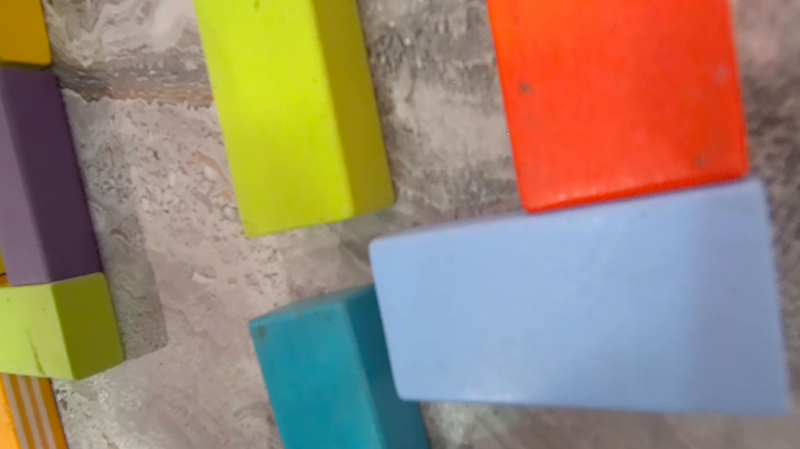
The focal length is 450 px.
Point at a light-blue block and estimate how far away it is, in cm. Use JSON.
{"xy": [602, 305], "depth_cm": 6.4}
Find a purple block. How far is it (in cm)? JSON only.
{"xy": [16, 115], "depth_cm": 13.4}
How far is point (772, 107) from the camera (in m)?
0.064
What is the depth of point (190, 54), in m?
0.115
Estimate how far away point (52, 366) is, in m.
0.146
